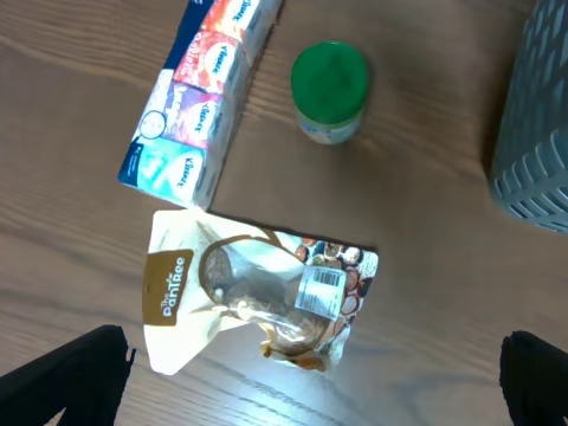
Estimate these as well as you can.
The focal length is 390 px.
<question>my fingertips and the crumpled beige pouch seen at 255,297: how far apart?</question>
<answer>about 0.248 meters</answer>
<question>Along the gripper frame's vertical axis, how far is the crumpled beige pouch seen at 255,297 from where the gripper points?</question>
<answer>down by 0.140 meters</answer>
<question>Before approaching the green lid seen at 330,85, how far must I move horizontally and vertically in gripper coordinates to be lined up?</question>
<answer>right by 0.013 meters; up by 0.027 meters</answer>
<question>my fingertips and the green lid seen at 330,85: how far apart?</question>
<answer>about 0.270 meters</answer>
